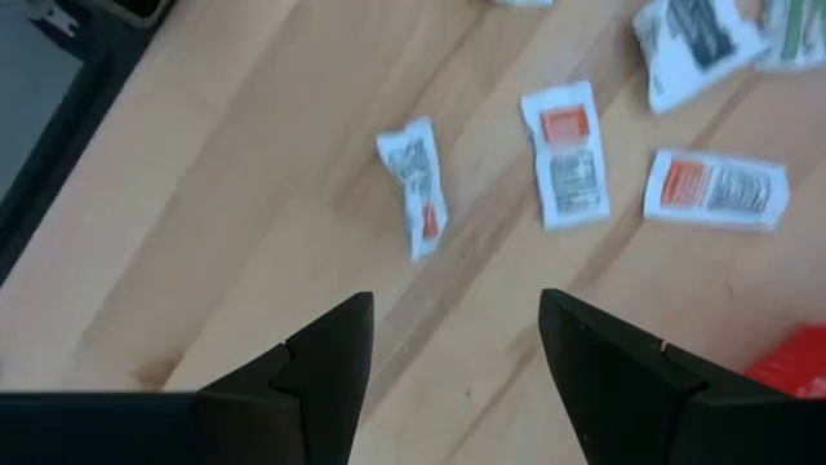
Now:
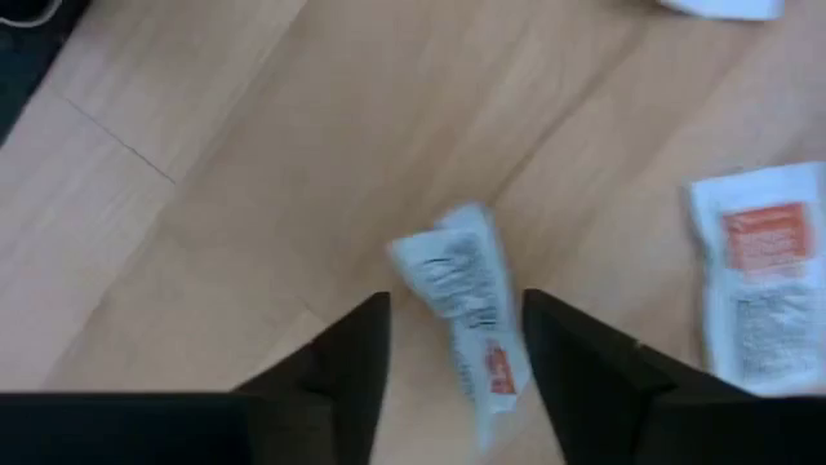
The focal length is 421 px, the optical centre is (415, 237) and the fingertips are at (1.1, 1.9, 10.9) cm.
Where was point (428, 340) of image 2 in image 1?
[385, 203]
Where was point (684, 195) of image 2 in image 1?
[518, 103]
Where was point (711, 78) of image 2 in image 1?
[523, 38]
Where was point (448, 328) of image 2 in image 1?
[402, 190]
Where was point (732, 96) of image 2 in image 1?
[536, 47]
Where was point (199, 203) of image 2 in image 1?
[236, 122]
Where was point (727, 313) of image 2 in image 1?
[549, 170]
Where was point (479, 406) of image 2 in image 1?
[418, 242]
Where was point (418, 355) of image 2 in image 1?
[378, 214]
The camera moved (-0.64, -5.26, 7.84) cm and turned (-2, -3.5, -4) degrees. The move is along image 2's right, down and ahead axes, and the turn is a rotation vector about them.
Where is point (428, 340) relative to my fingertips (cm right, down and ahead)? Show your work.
In image 1: (385, 203)
Lens distortion: small
Without the rotation = (385, 203) rotated by (2, 3.5, 4) degrees = (414, 187)
Parallax in y = 187 − 340 = -153 px
Pixels from centre = 187 − 237 = -50 px
Depth = (focal length × move down − pixels from centre × move ahead) / parallax = (421 × (-5.26) − (-50) × 7.84) / (-153) = (-2214.46 − (-392)) / (-153) = -1822.46 / (-153) = 11.9 cm
Right of the camera = (x − centre x) × depth / focal length = (428 − 415) × 11.9 / 421 = 0.4 cm
Down from the camera = (y − centre y) × depth / focal length = (340 − 237) × 11.9 / 421 = 2.9 cm
Offset = (right, down, depth) − fingertips = (0.4, 2.9, 11.9) − (1.1, 1.9, 10.9) = (-0.7, 1.0, 1.0) cm
Between the fingers? maybe
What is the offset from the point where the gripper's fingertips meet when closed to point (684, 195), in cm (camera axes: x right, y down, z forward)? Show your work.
In image 1: (518, 103)
Lens distortion: small
Without the rotation = (518, 103) rotated by (2, 3.5, 4) degrees = (557, 93)
Parallax in x = 557 − 684 = -127 px
Pixels from centre = 557 − 415 = 142 px
Depth = (focal length × move right − pixels from centre × move ahead) / parallax = (421 × (-0.64) − 142 × 7.84) / (-127) = (-269.44 − 1113.28) / (-127) = -1382.72 / (-127) = 10.9 cm
Right of the camera = (x − centre x) × depth / focal length = (684 − 415) × 10.9 / 421 = 7.0 cm
Down from the camera = (y − centre y) × depth / focal length = (195 − 237) × 10.9 / 421 = -1.1 cm
Offset = (right, down, depth) − fingertips = (7.0, -1.1, 10.9) − (1.1, 1.9, 10.9) = (5.9, -3.0, 0.0) cm
Between the fingers? no
